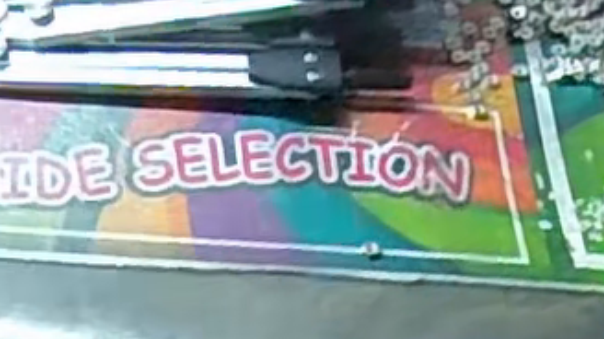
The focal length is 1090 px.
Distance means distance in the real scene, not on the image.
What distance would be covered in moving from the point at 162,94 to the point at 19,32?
3.8cm

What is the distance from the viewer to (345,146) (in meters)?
0.269

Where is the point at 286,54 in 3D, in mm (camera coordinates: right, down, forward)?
(-4, -29, 273)

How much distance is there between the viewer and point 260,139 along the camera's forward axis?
26.6 cm

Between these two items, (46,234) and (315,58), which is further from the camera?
(315,58)

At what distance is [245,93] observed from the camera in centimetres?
27.0

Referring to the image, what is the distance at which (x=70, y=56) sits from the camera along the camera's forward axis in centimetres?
26.6

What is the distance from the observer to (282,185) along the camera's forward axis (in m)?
0.258

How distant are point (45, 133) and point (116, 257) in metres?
0.040

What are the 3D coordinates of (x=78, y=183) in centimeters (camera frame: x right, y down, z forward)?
(-5.2, 0.3, 25.0)

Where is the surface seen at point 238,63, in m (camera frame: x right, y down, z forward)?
(-0.016, -0.026, 0.271)

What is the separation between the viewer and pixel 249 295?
236mm

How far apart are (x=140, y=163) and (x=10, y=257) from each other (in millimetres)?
40

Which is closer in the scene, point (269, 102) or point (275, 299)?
point (275, 299)

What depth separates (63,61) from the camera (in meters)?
0.266

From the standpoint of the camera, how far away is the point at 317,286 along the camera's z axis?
0.780 feet

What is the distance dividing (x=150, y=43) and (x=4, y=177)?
2.01 inches

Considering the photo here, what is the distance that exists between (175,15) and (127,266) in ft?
0.230

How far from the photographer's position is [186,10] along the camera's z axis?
27.3 cm

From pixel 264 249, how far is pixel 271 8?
6.6 cm

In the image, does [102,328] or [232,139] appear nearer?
[102,328]
